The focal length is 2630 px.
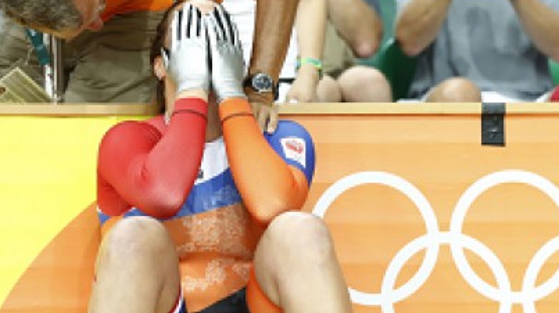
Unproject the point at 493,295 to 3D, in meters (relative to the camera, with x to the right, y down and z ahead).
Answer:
(0.61, 0.39, 7.44)

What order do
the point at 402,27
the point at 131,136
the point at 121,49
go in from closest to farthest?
1. the point at 131,136
2. the point at 121,49
3. the point at 402,27

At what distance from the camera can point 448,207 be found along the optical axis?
749cm

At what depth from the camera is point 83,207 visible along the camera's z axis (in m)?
7.35

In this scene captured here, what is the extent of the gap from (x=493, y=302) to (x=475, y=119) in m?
0.53

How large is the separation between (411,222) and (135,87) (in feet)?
3.26

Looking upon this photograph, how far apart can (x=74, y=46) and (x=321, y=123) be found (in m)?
0.91

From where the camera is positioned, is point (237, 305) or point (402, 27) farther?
point (402, 27)

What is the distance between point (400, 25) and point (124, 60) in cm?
236

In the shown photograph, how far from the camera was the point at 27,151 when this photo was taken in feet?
24.2

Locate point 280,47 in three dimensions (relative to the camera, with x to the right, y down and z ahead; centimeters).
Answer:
(0, -29, 698)

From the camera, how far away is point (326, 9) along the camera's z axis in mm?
9614

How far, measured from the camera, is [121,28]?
7850 millimetres

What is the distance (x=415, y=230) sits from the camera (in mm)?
7465

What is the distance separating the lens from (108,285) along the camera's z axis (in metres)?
6.07

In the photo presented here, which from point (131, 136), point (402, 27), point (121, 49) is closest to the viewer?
point (131, 136)

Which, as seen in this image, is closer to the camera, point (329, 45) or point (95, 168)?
point (95, 168)

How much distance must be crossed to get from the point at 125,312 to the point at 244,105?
2.62 feet

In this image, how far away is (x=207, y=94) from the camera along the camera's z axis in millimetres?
6718

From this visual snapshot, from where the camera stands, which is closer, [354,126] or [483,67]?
[354,126]

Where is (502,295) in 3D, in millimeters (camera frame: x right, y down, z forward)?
(633, 395, 7441)

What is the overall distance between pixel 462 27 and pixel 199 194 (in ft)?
12.4

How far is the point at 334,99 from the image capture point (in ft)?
29.3
